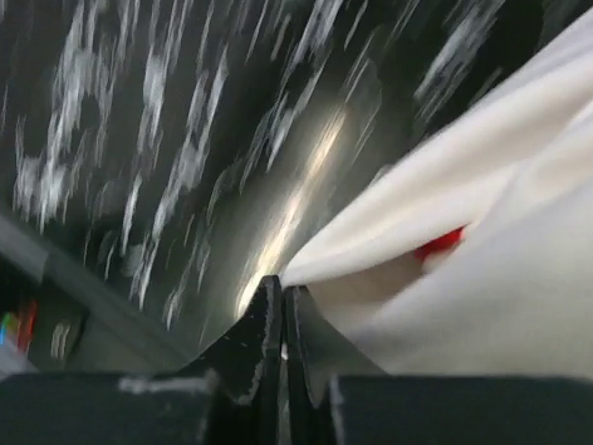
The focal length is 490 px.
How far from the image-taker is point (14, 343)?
520 millimetres

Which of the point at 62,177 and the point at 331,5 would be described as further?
the point at 62,177

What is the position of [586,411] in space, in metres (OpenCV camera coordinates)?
(0.019, 0.013, 0.033)

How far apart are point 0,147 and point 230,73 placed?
0.28 meters

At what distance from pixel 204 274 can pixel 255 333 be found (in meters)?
0.33

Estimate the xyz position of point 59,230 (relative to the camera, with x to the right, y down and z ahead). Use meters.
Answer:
(-0.233, 0.008, 0.478)

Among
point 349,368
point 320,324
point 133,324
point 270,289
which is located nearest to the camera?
point 349,368

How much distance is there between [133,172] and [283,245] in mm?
155

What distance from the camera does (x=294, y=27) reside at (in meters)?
0.36

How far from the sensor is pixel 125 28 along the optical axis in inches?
16.42

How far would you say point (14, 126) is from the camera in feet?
1.58

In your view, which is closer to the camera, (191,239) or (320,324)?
(320,324)

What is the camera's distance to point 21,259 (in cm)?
48.7

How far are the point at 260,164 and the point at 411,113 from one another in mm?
121

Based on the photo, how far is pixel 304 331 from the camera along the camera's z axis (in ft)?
0.33

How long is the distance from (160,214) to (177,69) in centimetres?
12.3

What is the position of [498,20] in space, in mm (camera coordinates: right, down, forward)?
(127, -127, 310)

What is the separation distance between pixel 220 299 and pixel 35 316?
0.741ft

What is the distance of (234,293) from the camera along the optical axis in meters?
0.41

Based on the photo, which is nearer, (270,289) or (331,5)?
(270,289)

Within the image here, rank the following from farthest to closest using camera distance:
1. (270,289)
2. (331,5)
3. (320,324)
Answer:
1. (331,5)
2. (270,289)
3. (320,324)

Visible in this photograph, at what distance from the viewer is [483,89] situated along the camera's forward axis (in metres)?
0.32

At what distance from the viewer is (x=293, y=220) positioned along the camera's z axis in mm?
381
